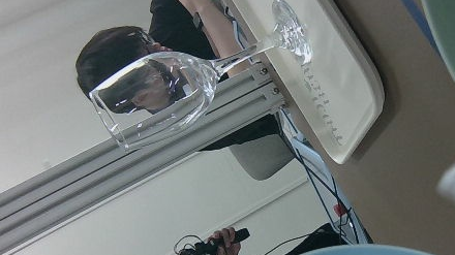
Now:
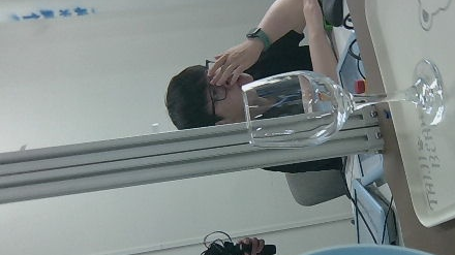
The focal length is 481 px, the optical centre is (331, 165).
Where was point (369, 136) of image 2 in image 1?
[266, 95]
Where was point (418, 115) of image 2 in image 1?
[294, 57]
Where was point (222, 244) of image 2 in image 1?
[193, 247]
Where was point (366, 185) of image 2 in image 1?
[303, 141]
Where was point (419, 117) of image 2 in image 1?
[295, 59]
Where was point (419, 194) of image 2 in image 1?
[326, 135]
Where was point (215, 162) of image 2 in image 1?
[119, 173]
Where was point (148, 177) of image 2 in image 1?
[55, 211]
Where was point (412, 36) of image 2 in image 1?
out of view
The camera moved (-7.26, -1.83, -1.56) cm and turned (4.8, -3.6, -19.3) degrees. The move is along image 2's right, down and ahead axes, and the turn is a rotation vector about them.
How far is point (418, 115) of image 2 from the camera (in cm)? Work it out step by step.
In image 1: (294, 57)
Lens distortion: small
Without the rotation = (294, 57) rotated by (-4.8, 3.6, 19.3) degrees = (355, 97)
Parallax in x = 355 − 418 = -63 px
Pixels from centre = 355 − 331 = 24 px
Depth = (focal length × move right − pixels from centre × move ahead) ÷ parallax = (481 × (-7.26) − 24 × (-1.56)) ÷ (-63) = (-3492.06 − (-37.44)) ÷ (-63) = -3454.62 ÷ (-63) = 54.8 cm
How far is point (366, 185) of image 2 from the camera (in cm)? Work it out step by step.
In image 1: (303, 141)
Lens distortion: small
Without the rotation = (303, 141) rotated by (-4.8, 3.6, 19.3) degrees = (335, 178)
Parallax in x = 335 − 366 = -31 px
Pixels from centre = 335 − 331 = 4 px
Depth = (focal length × move right − pixels from centre × move ahead) ÷ parallax = (481 × (-7.26) − 4 × (-1.56)) ÷ (-31) = (-3492.06 − (-6.24)) ÷ (-31) = -3485.82 ÷ (-31) = 112.4 cm
